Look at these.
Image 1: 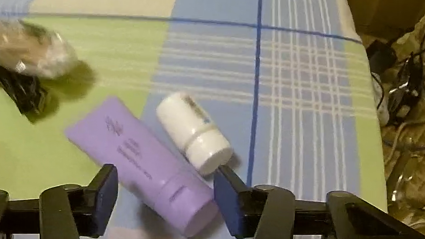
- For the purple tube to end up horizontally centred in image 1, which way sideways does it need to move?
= right
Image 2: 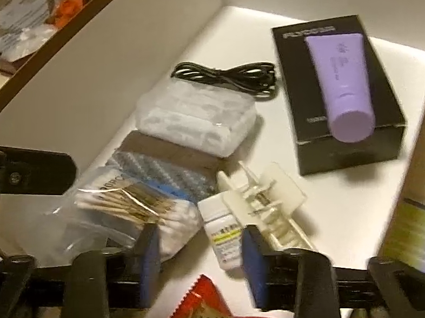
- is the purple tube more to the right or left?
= right
